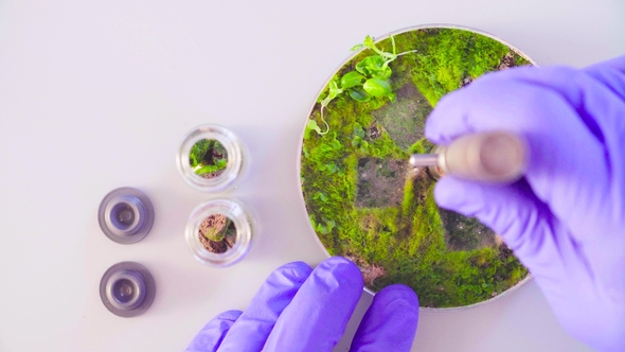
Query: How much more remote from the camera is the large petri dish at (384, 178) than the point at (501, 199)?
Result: 0.029 m.
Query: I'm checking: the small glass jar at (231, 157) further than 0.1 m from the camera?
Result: Yes.
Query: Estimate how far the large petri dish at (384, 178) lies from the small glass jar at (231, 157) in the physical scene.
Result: 0.055 m.
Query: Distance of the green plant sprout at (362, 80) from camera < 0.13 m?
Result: No.
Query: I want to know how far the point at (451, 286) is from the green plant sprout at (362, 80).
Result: 0.080 m.
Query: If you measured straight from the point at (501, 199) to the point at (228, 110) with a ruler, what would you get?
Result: 0.103 m.
